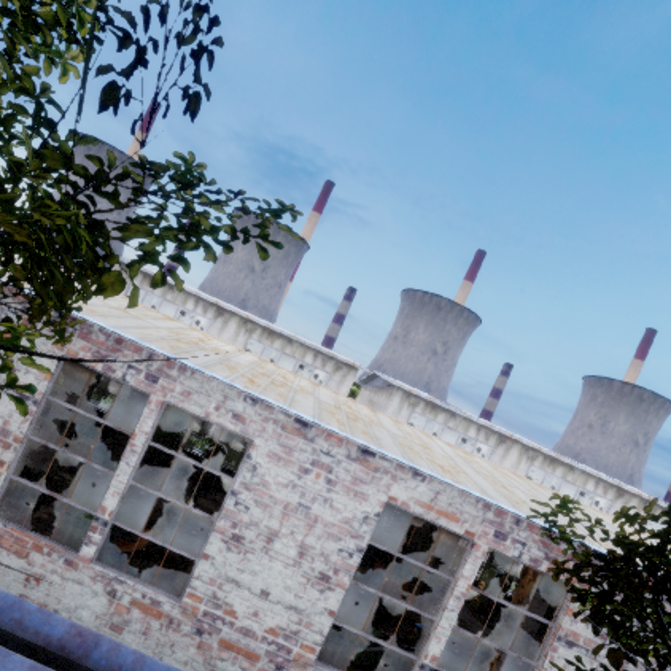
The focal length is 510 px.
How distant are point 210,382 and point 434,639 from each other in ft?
19.7

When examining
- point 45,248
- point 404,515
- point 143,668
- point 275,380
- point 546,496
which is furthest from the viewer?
point 404,515

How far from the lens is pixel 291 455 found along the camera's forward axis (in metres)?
8.75

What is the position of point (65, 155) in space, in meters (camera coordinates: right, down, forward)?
(-2.21, -1.45, 4.13)

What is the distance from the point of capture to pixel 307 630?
8.46 m

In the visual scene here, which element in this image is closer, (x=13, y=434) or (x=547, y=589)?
(x=13, y=434)

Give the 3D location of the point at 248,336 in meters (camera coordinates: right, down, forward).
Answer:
(-5.42, 0.20, 31.04)

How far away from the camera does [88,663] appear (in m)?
5.99

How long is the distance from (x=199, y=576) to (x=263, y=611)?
1.27 m

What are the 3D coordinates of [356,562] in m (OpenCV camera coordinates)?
(0.36, 4.01, 8.65)

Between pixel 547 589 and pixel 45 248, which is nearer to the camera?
pixel 45 248

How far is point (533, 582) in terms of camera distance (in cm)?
1186

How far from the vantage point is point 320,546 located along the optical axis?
8.63 m

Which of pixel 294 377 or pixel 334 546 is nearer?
pixel 334 546

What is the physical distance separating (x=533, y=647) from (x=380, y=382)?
70.8 feet

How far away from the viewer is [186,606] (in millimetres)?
8327

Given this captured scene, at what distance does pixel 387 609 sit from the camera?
15662 millimetres

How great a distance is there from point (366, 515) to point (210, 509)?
420 inches

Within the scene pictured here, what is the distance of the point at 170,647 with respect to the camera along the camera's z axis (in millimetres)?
8235

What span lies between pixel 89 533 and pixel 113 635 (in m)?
1.82

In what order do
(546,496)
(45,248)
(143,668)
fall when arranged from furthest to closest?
(546,496), (143,668), (45,248)

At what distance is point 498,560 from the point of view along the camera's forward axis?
3094cm

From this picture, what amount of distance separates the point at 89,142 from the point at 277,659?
8.42 meters
